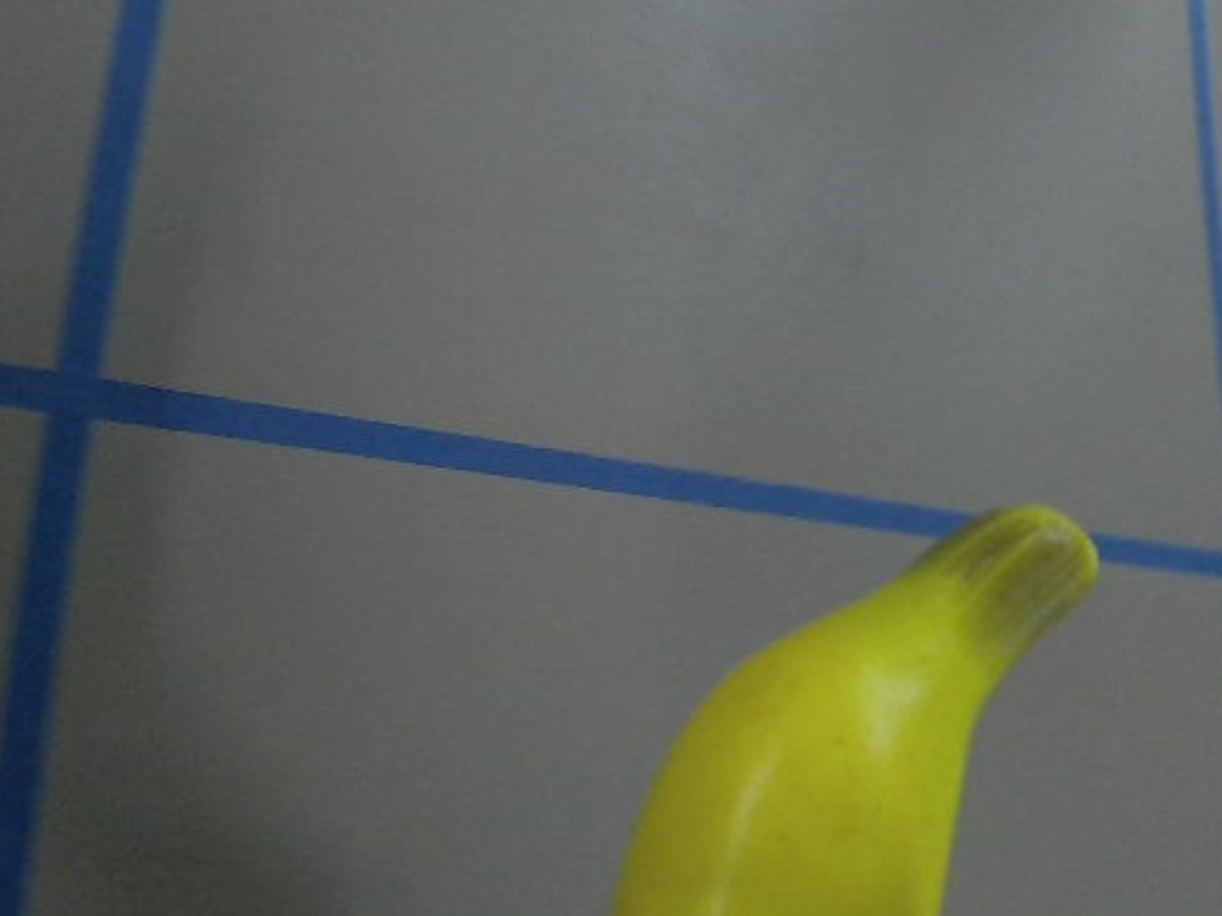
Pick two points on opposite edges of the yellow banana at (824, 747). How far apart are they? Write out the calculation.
True span ≈ 3.6 cm
Endpoints: (709, 699), (956, 802)
Span in the image = √((956 - 709)² + (802 - 699)²) = 268 px
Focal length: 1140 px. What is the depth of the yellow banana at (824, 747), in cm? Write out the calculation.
Distance from the camera = focal length · true span / span in the image = 1140 · 3.6 / 268 = 15.3 cm
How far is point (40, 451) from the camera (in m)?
0.270
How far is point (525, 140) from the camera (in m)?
0.343
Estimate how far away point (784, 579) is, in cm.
35.9
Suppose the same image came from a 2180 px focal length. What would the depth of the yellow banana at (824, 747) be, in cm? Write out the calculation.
Distance from the camera = focal length · true span / span in the image = 2180 · 3.6 / 268 = 29.3 cm
